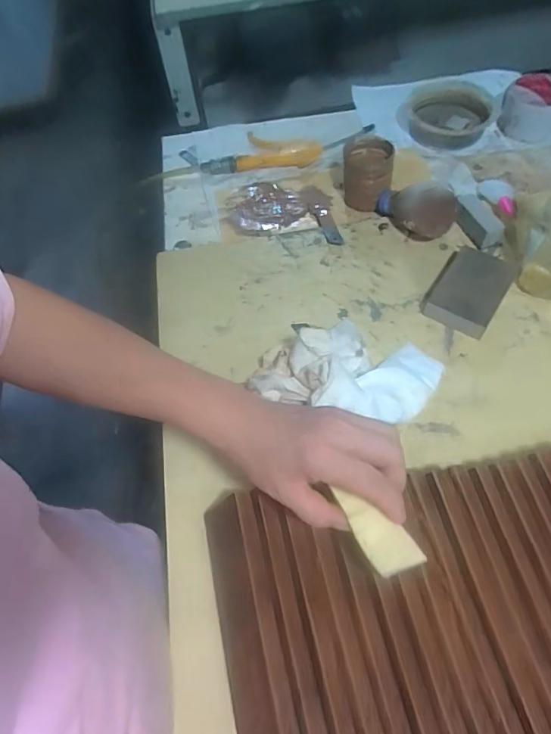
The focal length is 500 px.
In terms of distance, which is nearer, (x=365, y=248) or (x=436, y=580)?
(x=436, y=580)

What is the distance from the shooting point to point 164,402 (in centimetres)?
37.8

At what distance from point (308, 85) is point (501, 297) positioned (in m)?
1.047

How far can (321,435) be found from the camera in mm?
350

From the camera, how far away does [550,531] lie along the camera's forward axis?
40.3 centimetres

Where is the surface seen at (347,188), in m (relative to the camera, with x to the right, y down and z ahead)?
(0.095, -0.237, 0.665)

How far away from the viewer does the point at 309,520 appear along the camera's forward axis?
0.368 meters

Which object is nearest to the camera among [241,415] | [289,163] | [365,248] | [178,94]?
[241,415]

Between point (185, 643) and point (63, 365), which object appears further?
point (185, 643)

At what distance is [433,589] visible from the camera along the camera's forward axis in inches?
15.11

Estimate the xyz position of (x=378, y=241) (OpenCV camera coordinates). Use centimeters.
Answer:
(13.0, -16.0, 63.6)

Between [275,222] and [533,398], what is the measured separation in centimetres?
39.3

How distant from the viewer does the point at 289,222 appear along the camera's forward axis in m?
0.685

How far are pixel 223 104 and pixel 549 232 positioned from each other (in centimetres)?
124.1

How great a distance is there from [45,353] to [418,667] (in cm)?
36.1

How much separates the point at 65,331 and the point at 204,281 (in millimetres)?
272

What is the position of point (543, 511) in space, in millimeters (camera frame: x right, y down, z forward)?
(219, 118, 410)

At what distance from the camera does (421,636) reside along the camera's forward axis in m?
0.371

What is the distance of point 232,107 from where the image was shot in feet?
4.859

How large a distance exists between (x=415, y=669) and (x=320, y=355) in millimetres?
272

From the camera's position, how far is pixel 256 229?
68.3 centimetres

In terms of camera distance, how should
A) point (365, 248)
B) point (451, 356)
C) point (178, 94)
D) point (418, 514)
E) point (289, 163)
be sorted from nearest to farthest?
point (418, 514), point (451, 356), point (365, 248), point (289, 163), point (178, 94)

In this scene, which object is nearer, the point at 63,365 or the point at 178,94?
the point at 63,365
